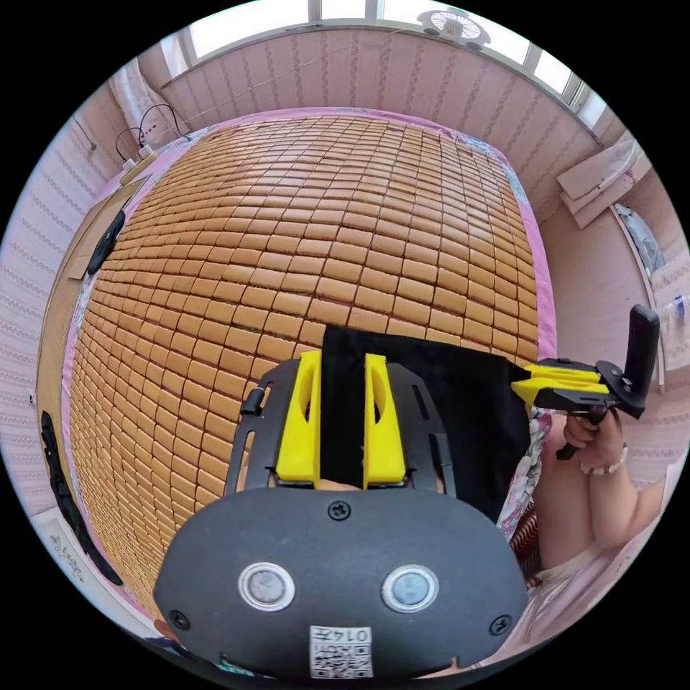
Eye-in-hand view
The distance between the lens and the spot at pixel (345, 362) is 17.5 centimeters.
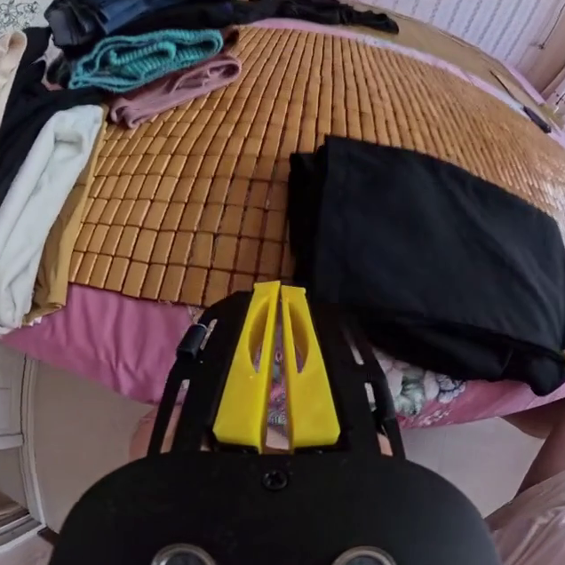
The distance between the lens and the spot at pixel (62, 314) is 22.3 centimeters.
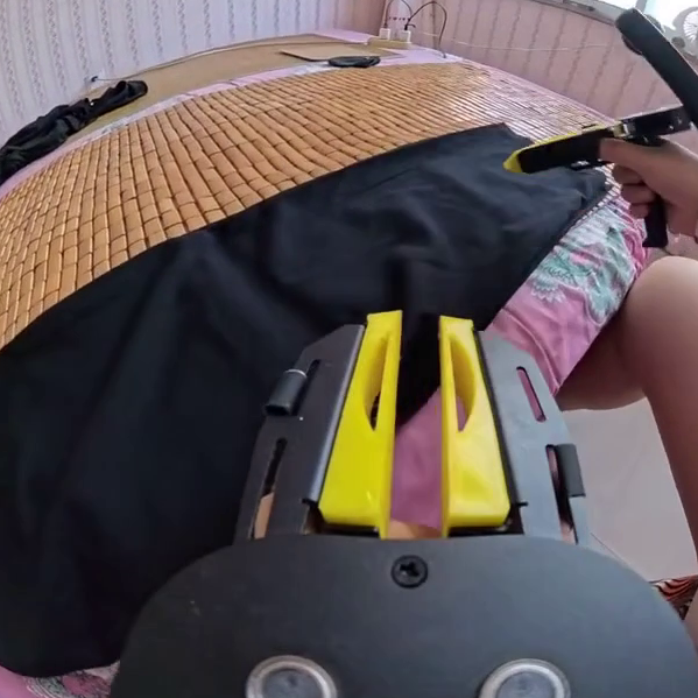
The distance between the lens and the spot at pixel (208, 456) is 19.2 centimeters.
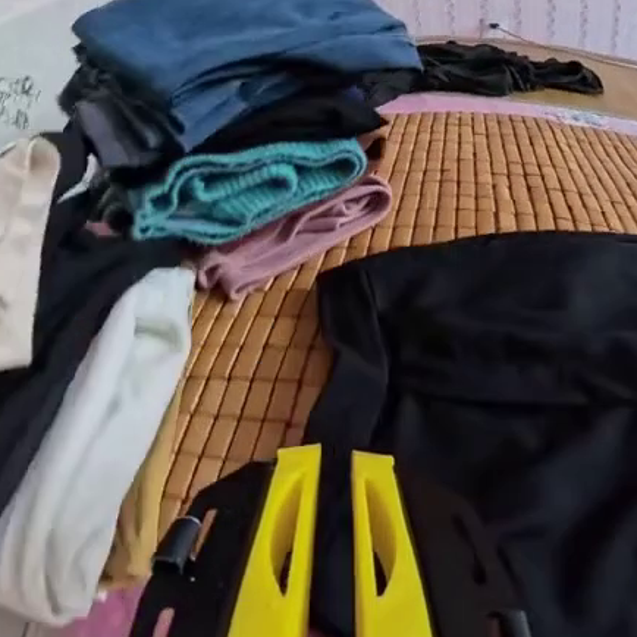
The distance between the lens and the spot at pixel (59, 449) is 21.7 centimeters.
